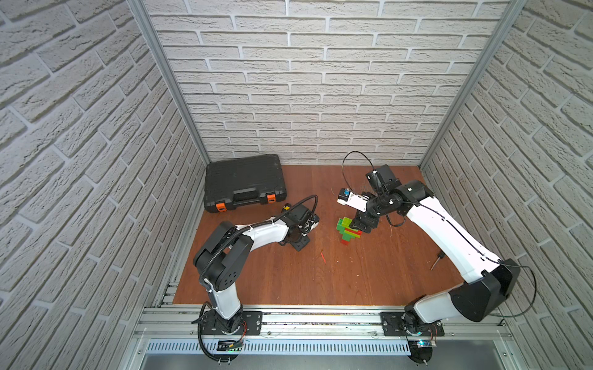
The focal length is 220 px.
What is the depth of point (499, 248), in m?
0.773
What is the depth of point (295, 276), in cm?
86.2
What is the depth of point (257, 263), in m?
0.892
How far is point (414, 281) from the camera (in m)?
0.850
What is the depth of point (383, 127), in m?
1.098
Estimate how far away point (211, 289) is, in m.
0.538
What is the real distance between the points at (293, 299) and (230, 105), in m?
0.847
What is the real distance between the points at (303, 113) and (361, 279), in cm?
75.5
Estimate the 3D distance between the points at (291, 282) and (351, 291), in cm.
22.5
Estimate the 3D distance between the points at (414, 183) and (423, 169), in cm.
82.8
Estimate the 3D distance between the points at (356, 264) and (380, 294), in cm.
13.1
